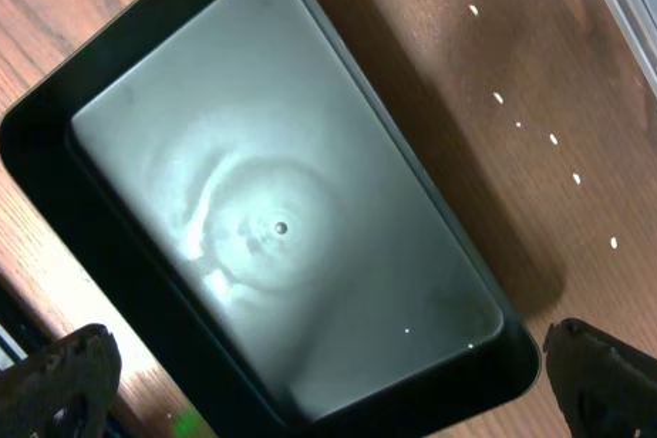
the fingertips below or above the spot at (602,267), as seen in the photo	Below.
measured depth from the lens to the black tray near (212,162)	27.0 cm.
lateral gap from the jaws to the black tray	Left by 6.7 cm.
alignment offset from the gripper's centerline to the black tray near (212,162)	Left by 6.7 cm, down by 3.6 cm.
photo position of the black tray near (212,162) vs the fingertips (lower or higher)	Higher.
